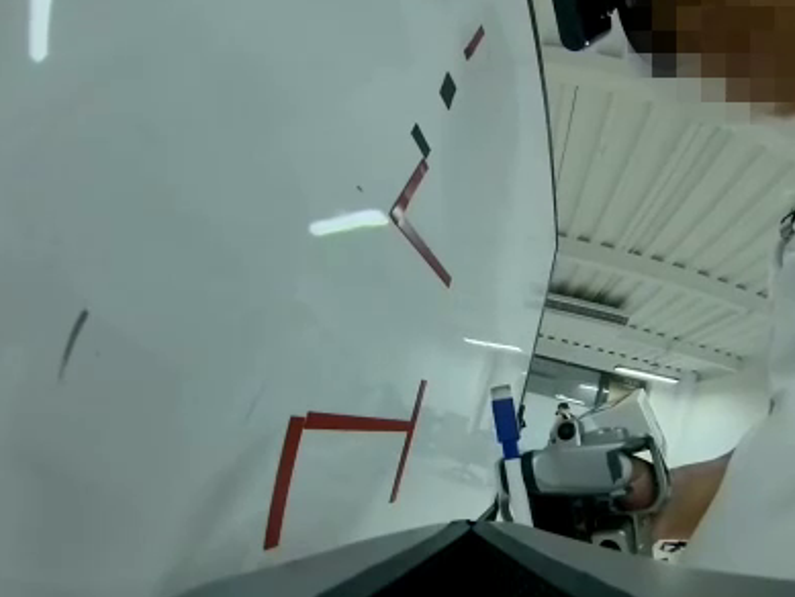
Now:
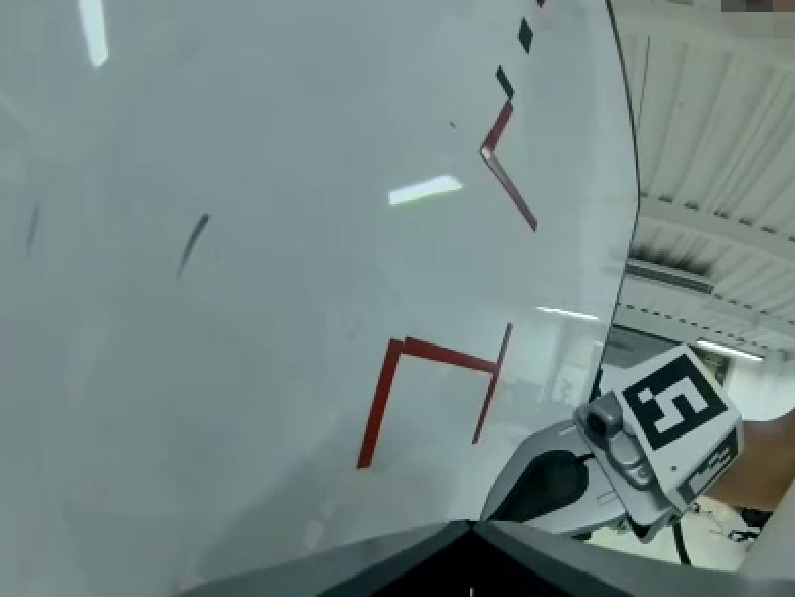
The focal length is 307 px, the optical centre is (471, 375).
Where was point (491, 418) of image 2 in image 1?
[410, 472]
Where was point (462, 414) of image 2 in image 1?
[376, 476]
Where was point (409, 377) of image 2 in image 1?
[314, 451]
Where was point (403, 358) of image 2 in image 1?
[306, 434]
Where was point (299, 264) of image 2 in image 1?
[185, 352]
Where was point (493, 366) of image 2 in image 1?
[408, 424]
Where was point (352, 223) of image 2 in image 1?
[244, 302]
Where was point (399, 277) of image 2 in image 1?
[298, 351]
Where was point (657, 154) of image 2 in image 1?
[576, 197]
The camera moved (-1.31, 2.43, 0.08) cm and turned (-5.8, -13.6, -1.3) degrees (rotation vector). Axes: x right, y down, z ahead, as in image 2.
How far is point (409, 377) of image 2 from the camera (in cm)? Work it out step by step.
Match in image 1: (314, 451)
Lens distortion: too large to triangulate
Depth by eye ≈ 19.3 cm
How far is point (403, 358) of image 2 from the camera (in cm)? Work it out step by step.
Match in image 1: (306, 434)
Lens distortion: too large to triangulate
Depth by eye ≈ 18.3 cm
